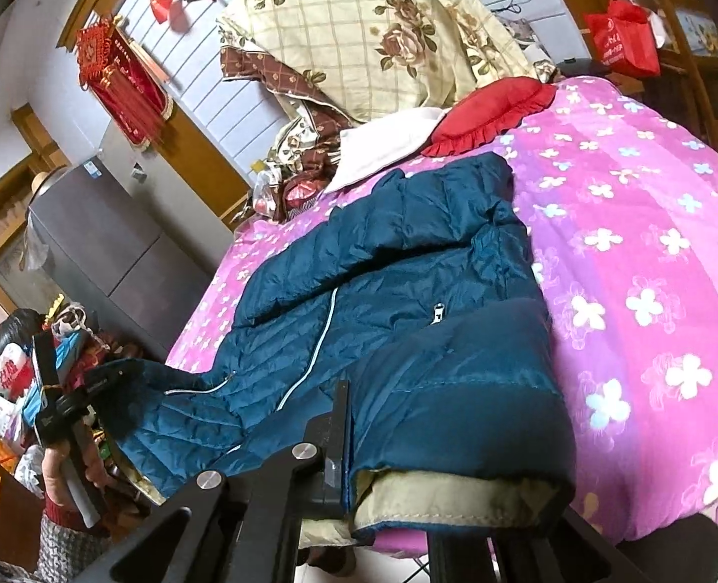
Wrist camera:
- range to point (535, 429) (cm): 6
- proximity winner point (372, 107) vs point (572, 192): point (572, 192)
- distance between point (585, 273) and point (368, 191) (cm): 63
